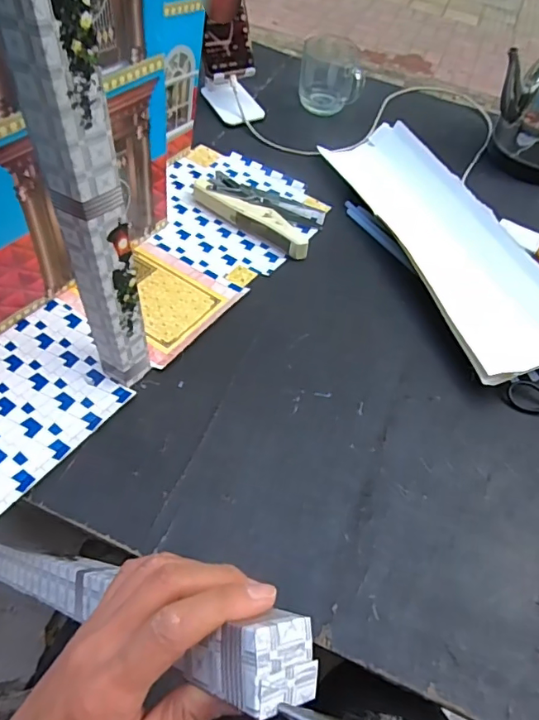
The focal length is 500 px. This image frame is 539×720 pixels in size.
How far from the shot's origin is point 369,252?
57.3cm

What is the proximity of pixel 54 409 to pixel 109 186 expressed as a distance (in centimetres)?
20.7

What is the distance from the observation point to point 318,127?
29.02 inches

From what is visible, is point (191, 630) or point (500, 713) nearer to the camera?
point (191, 630)

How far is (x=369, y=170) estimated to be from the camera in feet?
2.13

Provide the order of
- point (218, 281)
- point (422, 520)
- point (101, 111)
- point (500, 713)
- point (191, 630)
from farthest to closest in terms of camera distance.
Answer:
point (218, 281) → point (422, 520) → point (500, 713) → point (101, 111) → point (191, 630)

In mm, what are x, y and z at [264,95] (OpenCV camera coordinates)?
(-7, -417, 786)

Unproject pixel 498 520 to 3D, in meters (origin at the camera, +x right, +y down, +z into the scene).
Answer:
(0.180, 0.127, 0.392)

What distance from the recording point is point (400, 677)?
327 millimetres

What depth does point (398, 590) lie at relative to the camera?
0.36 m

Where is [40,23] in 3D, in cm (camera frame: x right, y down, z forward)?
(-10.9, -16.0, 23.7)

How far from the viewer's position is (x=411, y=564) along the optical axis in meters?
0.37

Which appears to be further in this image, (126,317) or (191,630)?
(126,317)

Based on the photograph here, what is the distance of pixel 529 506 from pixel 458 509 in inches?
2.23

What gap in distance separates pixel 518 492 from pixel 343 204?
394 millimetres

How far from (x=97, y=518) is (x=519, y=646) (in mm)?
314

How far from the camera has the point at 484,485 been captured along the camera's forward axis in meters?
0.41

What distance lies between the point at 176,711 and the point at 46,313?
390 millimetres

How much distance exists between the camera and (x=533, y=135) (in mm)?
668

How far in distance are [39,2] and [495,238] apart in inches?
18.92

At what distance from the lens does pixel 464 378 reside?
1.555ft

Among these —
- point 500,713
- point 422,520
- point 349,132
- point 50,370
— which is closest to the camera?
point 500,713
